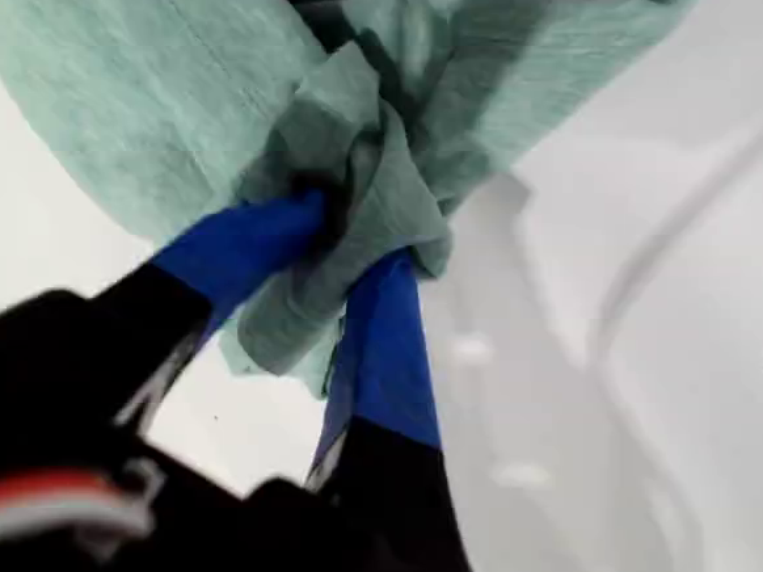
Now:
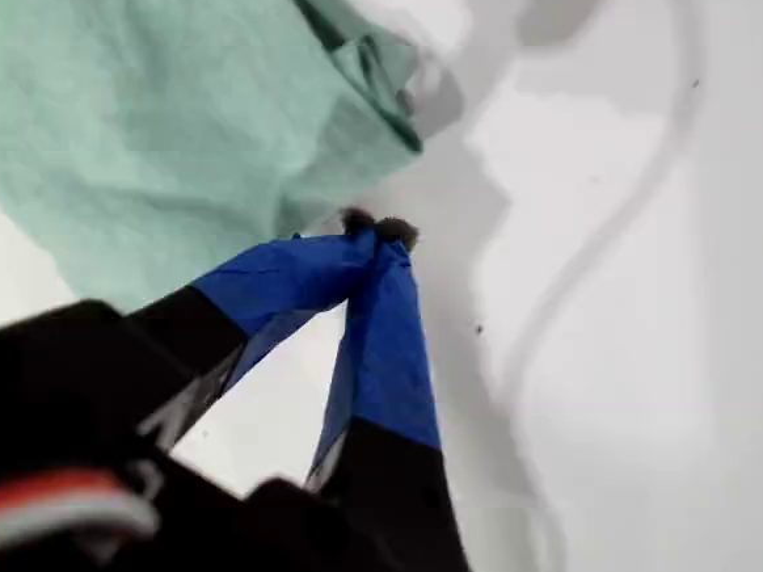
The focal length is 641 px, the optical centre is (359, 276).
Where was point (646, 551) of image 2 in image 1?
out of view
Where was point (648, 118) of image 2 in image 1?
out of view
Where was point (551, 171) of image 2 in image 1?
out of view
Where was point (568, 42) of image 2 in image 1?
out of view
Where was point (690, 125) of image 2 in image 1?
out of view
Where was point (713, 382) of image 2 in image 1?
out of view
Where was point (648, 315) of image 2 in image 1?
out of view
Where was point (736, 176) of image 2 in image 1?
out of view
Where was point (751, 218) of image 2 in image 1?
out of view
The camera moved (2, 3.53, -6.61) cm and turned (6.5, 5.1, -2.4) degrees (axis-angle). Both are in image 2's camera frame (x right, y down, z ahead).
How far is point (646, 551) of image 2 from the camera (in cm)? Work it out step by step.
Match in image 1: out of view, so can't triangulate
Depth ≈ 24.0 cm
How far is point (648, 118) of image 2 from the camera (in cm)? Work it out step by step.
Match in image 1: out of view, so can't triangulate
Depth ≈ 19.7 cm
